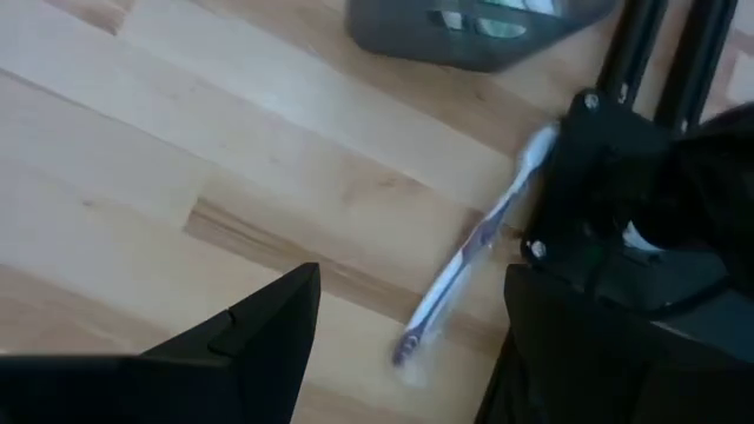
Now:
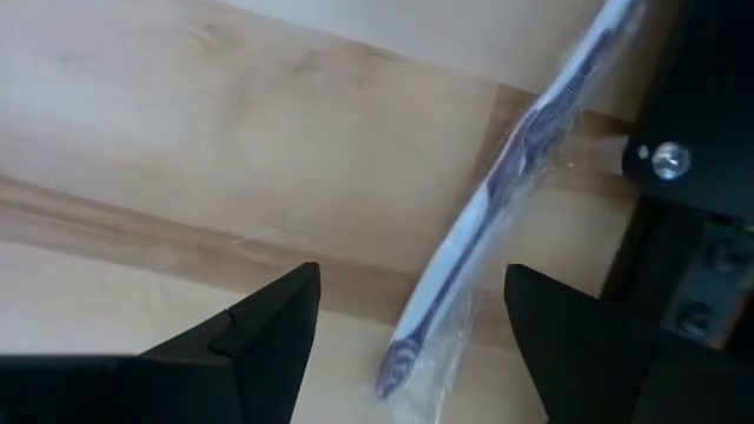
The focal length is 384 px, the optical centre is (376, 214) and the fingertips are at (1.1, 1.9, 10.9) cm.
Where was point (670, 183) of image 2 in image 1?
[539, 258]
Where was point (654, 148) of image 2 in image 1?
[532, 242]
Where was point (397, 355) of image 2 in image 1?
[407, 340]
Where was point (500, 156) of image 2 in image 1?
[468, 237]
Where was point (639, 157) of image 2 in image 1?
[526, 245]
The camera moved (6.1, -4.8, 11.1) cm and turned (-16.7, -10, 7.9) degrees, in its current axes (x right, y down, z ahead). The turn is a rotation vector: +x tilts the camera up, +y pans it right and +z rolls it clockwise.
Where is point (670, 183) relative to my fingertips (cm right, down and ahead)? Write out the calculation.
In image 1: (539, 258)
Lens distortion: small
Corrected for the turn = (539, 258) rotated by (16.7, 10, -7.9) degrees = (627, 113)
Disparity in y = 113 - 183 = -70 px
Pixels from centre = 113 - 214 = -101 px
Depth = (focal length × move down - pixels from centre × move ahead) / disparity = (384 × (-4.8) - (-101) × 11.1) / (-70) = (-1843.2 - (-1121.1)) / (-70) = -722.1 / (-70) = 10.3 cm
Right of the camera = (x - centre x) × depth / focal length = (670 - 376) × 10.3 / 384 = 7.9 cm
Down from the camera = (y - centre y) × depth / focal length = (183 - 214) × 10.3 / 384 = -0.8 cm
From the fingertips = (right, down, depth) - fingertips = (7.9, -0.8, 10.3) - (1.1, 1.9, 10.9) = (6.8, -2.7, -0.6) cm
Between the fingers? no
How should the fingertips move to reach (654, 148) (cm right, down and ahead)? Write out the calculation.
In image 1: (532, 242)
Lens distortion: small
Corrected for the turn = (532, 242) rotated by (16.7, 10, -7.9) degrees = (618, 96)
Disparity in y = 96 - 148 = -52 px
Pixels from centre = 96 - 214 = -118 px
Depth = (focal length × move down - pixels from centre × move ahead) / disparity = (384 × (-4.8) - (-118) × 11.1) / (-52) = (-1843.2 - (-1309.8)) / (-52) = -533.4 / (-52) = 10.3 cm
Right of the camera = (x - centre x) × depth / focal length = (654 - 376) × 10.3 / 384 = 7.5 cm
Down from the camera = (y - centre y) × depth / focal length = (148 - 214) × 10.3 / 384 = -1.8 cm
From the fingertips = (right, down, depth) - fingertips = (7.5, -1.8, 10.3) - (1.1, 1.9, 10.9) = (6.4, -3.7, -0.6) cm
Between the fingers? no
